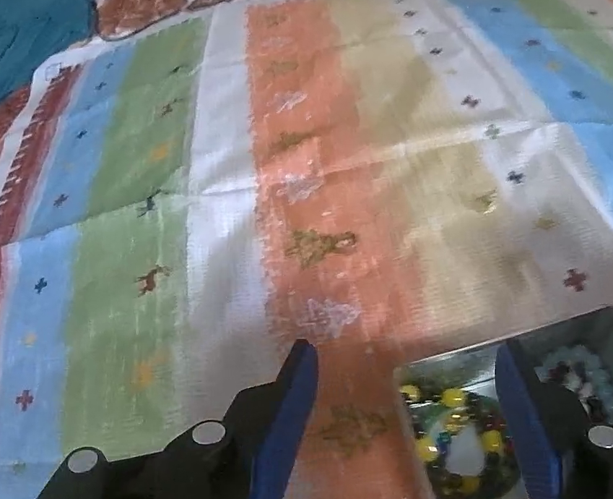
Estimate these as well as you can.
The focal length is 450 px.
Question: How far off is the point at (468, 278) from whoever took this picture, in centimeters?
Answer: 31.6 cm

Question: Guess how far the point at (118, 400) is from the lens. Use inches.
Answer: 11.7 in

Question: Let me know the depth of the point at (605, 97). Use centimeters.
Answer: 41.4 cm

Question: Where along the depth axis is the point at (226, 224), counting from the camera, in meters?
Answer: 0.381 m

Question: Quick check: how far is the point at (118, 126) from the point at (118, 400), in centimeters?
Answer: 34.1 cm

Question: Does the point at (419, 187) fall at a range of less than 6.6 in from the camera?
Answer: no

